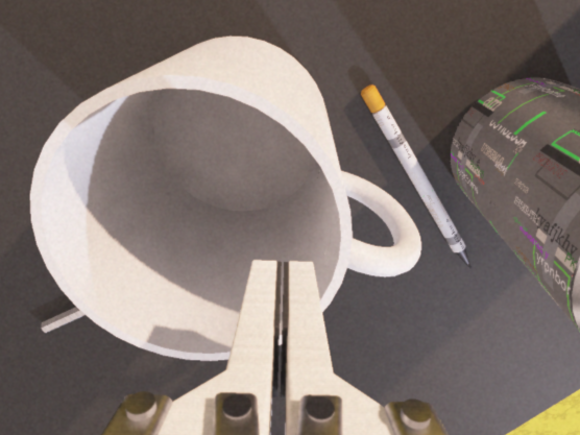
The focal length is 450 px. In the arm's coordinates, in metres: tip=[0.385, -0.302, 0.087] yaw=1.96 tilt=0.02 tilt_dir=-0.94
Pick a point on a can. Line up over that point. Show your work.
Can: at (551, 191)
Going straight down, the gripper lands at: (289, 152)
Gap right in the picture: about 0.082 m
Gap up in the picture: about 0.019 m (measured in the arm's xy plane; from this camera angle, the point appears below the landing spot)
Picture right, in the arm's axes = (cos(yaw), sin(yaw)) = (cos(1.96), sin(1.96)) = (-0.379, 0.925)
Picture up, in the arm's axes = (-sin(yaw), cos(yaw)) = (-0.925, -0.379)
Move = gap right * picture right + gap up * picture up = 0.082 * (-0.379, 0.925) + 0.019 * (-0.925, -0.379) = (-0.049, 0.069) m
Goal = tip + move = (0.385, -0.302) + (-0.049, 0.069) = (0.336, -0.233) m
Length of the move = sqrt((-0.049)^2 + 0.069^2) = 0.085 m
Lined up before moving (within 0.02 m)? 0.085 >= 0.02, so no
